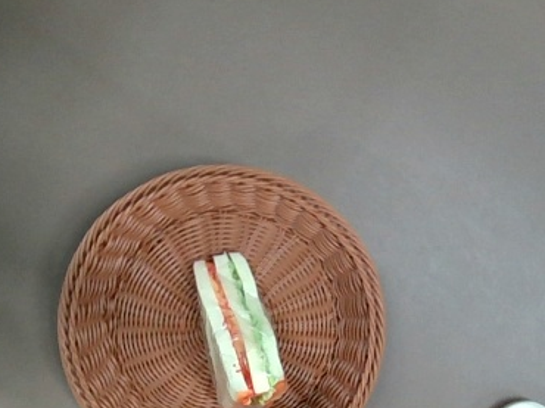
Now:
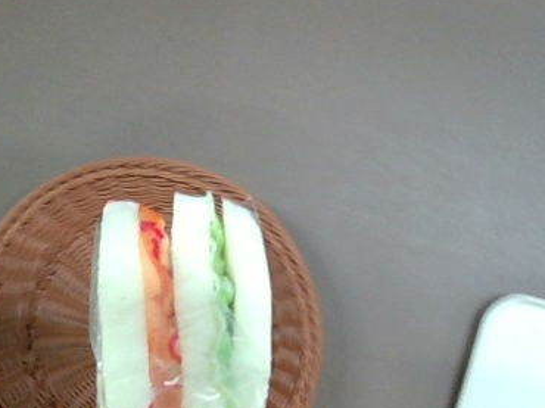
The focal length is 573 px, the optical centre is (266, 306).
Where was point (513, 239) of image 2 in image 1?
out of view
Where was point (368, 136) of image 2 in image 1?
[472, 227]
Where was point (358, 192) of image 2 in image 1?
[444, 270]
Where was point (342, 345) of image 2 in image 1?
[378, 390]
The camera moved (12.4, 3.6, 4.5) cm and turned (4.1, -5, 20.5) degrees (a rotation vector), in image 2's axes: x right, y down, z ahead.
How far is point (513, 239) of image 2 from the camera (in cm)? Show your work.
In image 1: out of view, so can't triangulate
Depth by eye ≈ 50.6 cm
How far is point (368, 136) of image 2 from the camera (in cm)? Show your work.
In image 1: (472, 227)
Lens distortion: small
With the camera's turn undone = (472, 227) rotated by (-4.1, 5, -20.5) degrees = (492, 188)
Parallax in x = 492 - 368 = 124 px
Pixels from centre = 492 - 266 = 226 px
Depth = (focal length · move right - pixels from centre · move ahead) / parallax = (573 · 12.4 - 226 · 4.5) / 124 = (7105.2 - 1017) / 124 = 6088.2 / 124 = 49.1 cm
